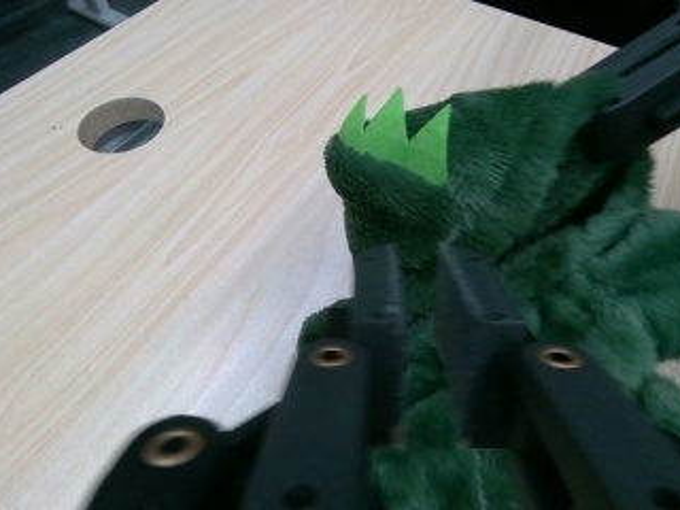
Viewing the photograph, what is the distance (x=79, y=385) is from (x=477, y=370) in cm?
18.3

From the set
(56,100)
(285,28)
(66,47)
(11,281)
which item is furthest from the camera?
(66,47)

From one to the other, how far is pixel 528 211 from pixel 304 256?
0.12 meters

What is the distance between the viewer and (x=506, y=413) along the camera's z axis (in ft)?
0.25

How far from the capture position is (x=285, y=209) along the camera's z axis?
0.25 metres

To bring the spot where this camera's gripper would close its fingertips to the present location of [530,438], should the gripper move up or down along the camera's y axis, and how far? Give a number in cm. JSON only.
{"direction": "down", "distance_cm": 2.1}

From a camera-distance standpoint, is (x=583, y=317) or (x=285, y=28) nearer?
(x=583, y=317)

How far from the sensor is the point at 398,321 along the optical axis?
7.6 centimetres

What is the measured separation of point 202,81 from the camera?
310 millimetres

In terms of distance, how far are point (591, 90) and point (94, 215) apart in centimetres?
23.6

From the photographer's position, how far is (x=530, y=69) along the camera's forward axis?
0.31 metres

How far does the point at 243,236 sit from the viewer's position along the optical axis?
240 millimetres

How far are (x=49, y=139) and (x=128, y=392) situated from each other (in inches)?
6.80

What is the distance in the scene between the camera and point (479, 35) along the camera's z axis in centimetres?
33.4

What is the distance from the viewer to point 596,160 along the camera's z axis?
133 mm

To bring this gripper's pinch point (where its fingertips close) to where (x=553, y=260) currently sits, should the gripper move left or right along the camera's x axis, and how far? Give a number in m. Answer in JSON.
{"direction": "right", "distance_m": 0.048}

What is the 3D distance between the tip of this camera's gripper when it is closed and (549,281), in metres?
0.05

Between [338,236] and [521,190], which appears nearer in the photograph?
[521,190]

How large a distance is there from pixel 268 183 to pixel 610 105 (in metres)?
0.18

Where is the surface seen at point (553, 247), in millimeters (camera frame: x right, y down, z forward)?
(66, -2, 138)

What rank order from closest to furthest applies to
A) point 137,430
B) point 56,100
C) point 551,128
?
point 551,128, point 137,430, point 56,100

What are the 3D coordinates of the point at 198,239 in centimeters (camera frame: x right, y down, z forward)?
(-7.1, -0.8, 24.0)

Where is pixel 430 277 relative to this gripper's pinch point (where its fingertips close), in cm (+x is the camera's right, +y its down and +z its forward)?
(0.9, -0.1, 2.8)

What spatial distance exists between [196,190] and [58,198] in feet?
0.24

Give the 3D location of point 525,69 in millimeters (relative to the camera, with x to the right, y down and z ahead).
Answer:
(130, -130, 311)

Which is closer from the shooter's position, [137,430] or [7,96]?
[137,430]

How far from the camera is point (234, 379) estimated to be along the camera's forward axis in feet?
0.65
